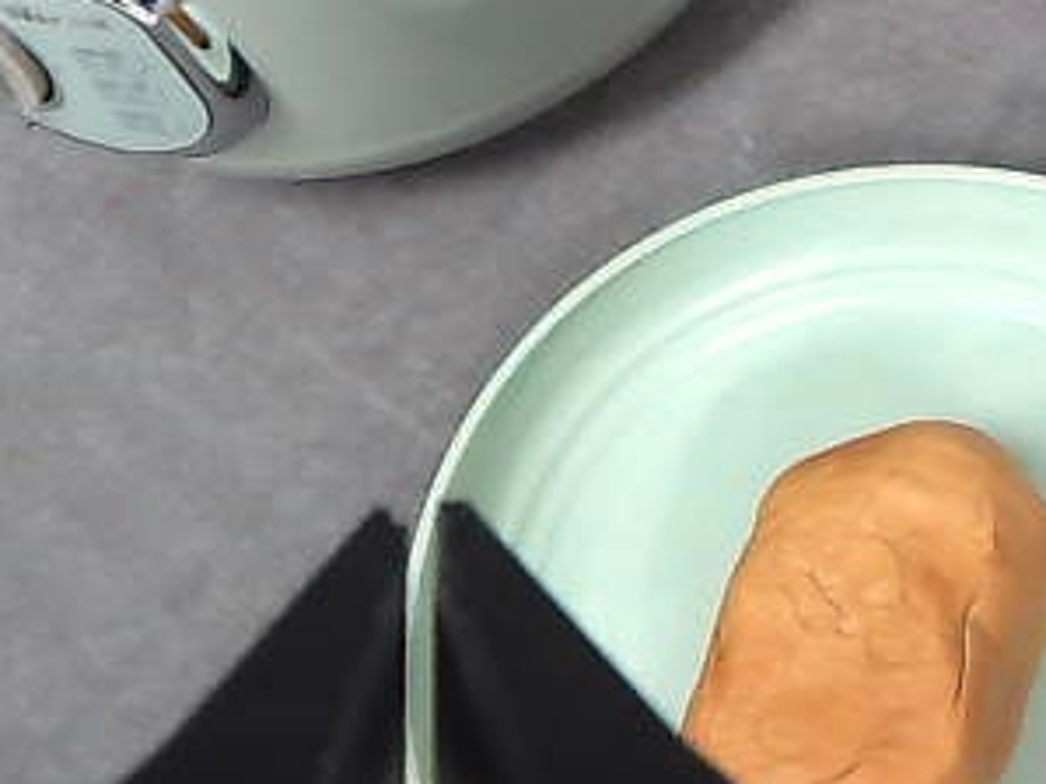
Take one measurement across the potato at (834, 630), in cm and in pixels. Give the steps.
Physical span ~ 5.5 cm
Opposite edges: (727, 591), (1029, 701)
Span in the image = sqrt((1029 - 727)**2 + (701 - 591)**2) = 321 px
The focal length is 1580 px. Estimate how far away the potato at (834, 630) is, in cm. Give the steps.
Distance from the camera = focal length * physical span / span in the image = 1580 * 5.5 / 321 = 27.1 cm
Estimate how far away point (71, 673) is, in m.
0.371
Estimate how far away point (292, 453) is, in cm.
38.0
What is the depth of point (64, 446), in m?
0.401
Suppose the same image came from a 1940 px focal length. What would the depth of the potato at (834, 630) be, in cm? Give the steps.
Distance from the camera = focal length * physical span / span in the image = 1940 * 5.5 / 321 = 33.2 cm
